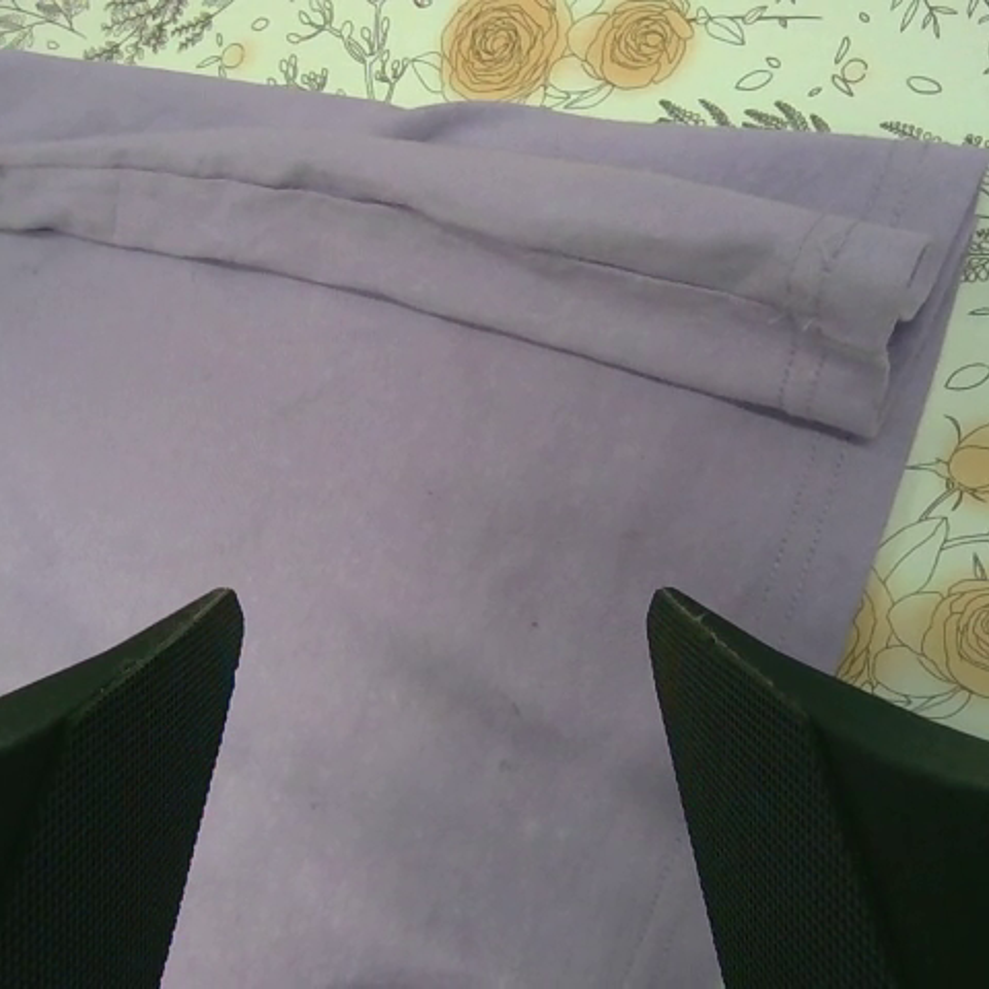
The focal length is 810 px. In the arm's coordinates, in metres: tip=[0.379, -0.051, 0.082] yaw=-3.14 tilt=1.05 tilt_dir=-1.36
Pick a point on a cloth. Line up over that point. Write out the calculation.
Cloth: pixel (446, 380)
Where the gripper would land: (536, 611)
Error right in the image ≈ -0.025 m
Error up in the image ≈ 0.065 m
Image right, in the arm's axes = (cos(yaw), sin(yaw)) = (cos(-3.14), sin(-3.14)) = (-1.000, -0.002)
Image up, in the arm's axes = (-sin(yaw), cos(yaw)) = (0.002, -1.000)
Move = error right × image right + error up × image up = -0.025 × (-1.000, -0.002) + 0.065 × (0.002, -1.000) = (0.025, -0.065) m
Goal = tip + move = (0.379, -0.051) + (0.025, -0.065) = (0.404, -0.116) m
Length of the move = √(0.025² + (-0.065)²) = 0.070 m
Lined up before moving (within 0.02 m)? 0.070 ≥ 0.02, so no
